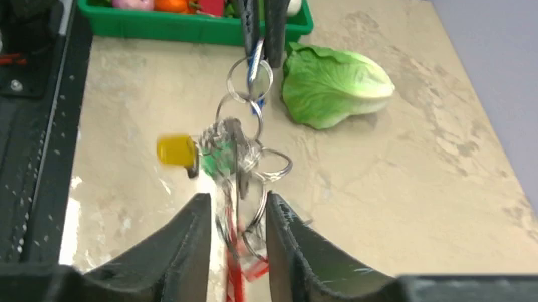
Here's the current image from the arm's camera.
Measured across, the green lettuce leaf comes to 0.114 m.
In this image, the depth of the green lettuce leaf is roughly 0.578 m.
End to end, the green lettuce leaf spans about 0.165 m.
